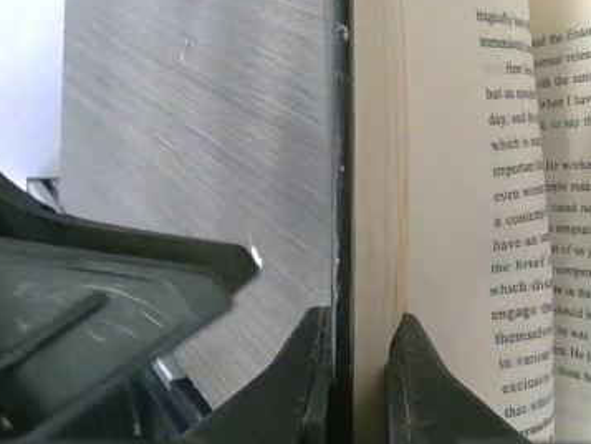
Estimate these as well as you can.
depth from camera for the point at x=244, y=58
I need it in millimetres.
around 326 millimetres
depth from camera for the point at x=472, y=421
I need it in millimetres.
around 85 millimetres
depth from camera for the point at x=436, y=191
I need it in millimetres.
around 141 millimetres
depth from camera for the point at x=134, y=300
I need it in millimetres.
around 206 millimetres
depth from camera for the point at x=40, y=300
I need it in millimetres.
around 208 millimetres
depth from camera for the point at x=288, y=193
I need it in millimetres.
around 301 millimetres
